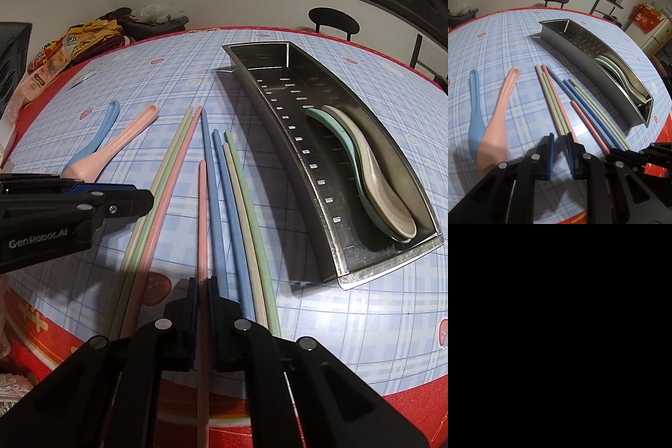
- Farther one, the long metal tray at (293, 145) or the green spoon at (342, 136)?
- It would be the green spoon.
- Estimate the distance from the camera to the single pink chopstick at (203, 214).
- About 149 mm.
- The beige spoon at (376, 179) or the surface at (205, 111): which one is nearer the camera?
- Going with the beige spoon at (376, 179).
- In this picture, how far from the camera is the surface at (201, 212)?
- Close to 150 mm.
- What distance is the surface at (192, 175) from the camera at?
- Close to 165 mm.
